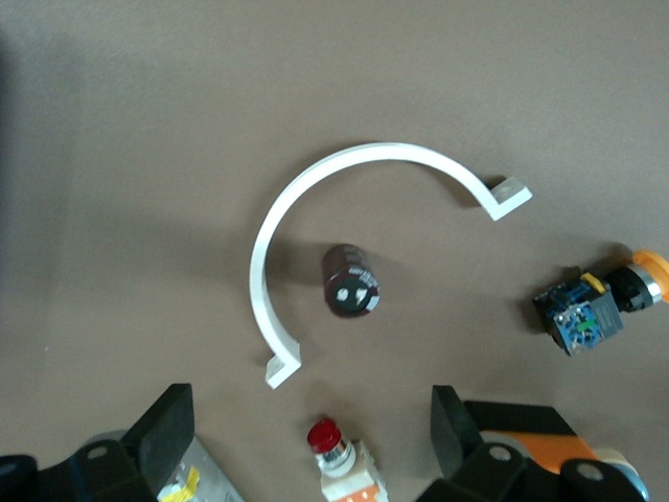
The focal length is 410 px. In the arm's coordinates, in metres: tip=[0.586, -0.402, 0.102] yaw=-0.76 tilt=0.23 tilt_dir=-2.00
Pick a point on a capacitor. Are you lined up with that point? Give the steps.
Capacitor: at (349, 281)
Spot straight below the gripper: (309, 301)
Offset right in the image ≈ 0.022 m
Offset up in the image ≈ 0.031 m
Image right, in the arm's axes = (cos(yaw), sin(yaw)) = (cos(-0.76), sin(-0.76)) = (0.725, -0.689)
Image up, in the arm's axes = (-sin(yaw), cos(yaw)) = (0.689, 0.725)
Move = offset right × image right + offset up × image up = 0.022 × (0.725, -0.689) + 0.031 × (0.689, 0.725) = (0.037, 0.007) m
New position = tip + move = (0.586, -0.402) + (0.037, 0.007) = (0.623, -0.395) m
Distance to move = √(0.037² + 0.007²) = 0.038 m
Lined up (within 0.02 m)? 0.038 ≥ 0.02, so no
